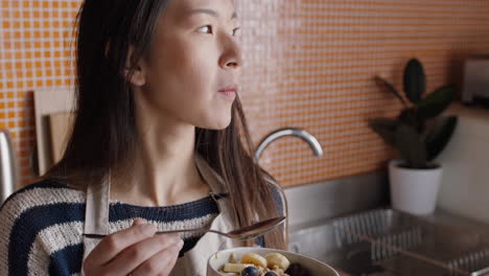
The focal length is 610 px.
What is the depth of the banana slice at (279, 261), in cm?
79.6
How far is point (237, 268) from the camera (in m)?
0.765
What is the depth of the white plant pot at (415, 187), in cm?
195.0
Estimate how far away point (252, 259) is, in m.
0.793
